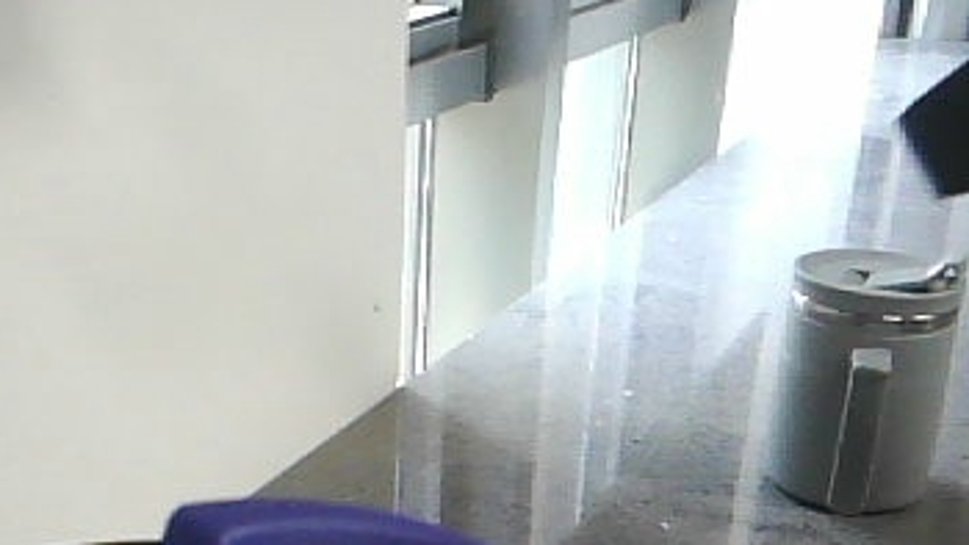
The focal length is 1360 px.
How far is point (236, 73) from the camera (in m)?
0.639
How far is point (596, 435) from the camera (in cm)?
81.1
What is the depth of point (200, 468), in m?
0.686
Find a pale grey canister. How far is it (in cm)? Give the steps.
Location: (873, 313)
Edges: (839, 509), (883, 253)
Size in the image = sqrt((883 - 839)^2 + (509 - 253)^2) = 260 px
Physical size ≈ 14.0 cm
Distance = focal length * physical size / size in the image = 1360 * 14.0 / 260 = 73.2 cm
